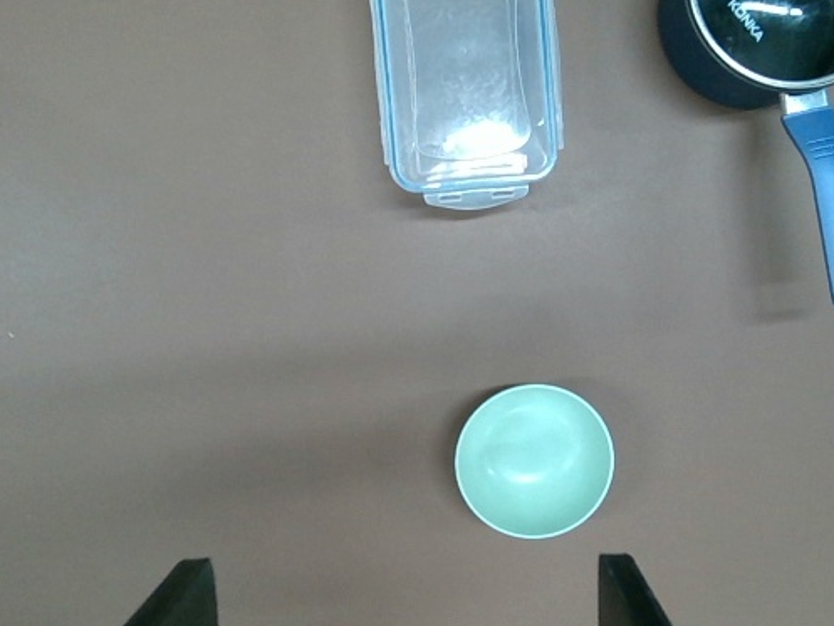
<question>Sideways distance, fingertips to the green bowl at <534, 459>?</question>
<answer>3.6 inches to the right</answer>
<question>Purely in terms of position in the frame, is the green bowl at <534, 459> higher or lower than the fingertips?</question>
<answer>Higher</answer>
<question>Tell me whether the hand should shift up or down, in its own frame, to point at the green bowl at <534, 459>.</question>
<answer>Down</answer>
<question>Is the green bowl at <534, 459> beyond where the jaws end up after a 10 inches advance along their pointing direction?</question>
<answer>Yes</answer>
